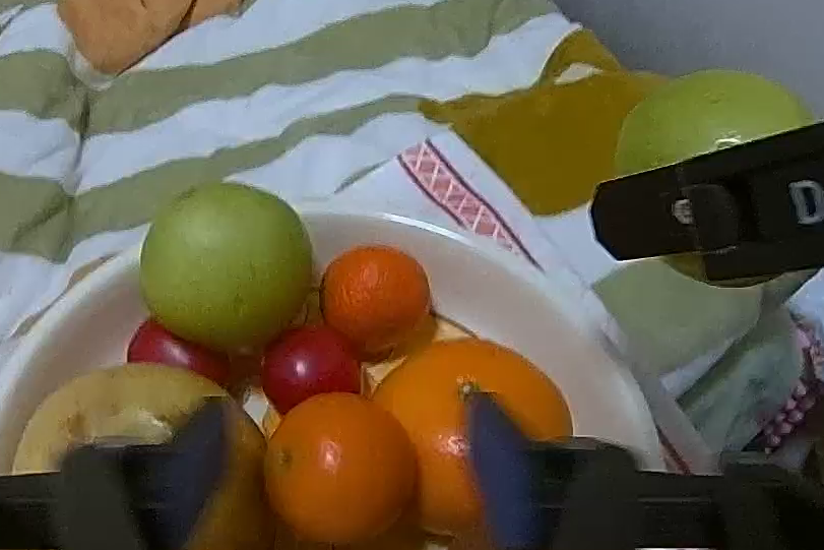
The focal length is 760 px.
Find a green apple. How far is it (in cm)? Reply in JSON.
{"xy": [229, 250], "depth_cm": 21.6}
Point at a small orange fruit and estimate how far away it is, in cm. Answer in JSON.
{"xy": [341, 471], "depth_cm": 17.4}
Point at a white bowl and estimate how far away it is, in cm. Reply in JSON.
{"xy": [489, 292], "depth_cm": 25.1}
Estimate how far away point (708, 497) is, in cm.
9.2
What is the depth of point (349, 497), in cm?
17.2
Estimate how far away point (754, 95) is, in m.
0.157
